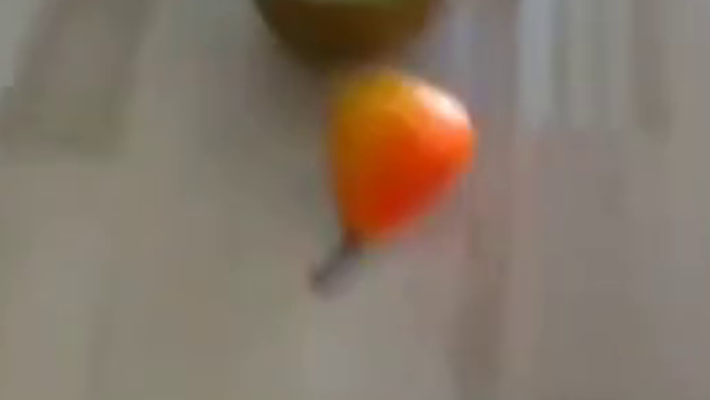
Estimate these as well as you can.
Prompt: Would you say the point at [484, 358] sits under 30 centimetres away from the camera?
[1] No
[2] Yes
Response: 2

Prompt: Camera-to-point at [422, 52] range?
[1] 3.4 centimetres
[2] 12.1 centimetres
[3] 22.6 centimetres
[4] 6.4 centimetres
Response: 3

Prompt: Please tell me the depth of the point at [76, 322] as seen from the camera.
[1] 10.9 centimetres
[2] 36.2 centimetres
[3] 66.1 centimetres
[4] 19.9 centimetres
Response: 4

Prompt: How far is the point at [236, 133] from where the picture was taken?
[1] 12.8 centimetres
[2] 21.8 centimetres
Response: 2

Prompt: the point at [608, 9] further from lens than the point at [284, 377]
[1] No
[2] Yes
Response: 2

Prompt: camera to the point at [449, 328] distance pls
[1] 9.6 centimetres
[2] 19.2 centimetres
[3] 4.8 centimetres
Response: 2

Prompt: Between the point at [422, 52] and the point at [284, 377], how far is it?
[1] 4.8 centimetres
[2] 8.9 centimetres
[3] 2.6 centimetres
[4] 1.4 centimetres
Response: 2

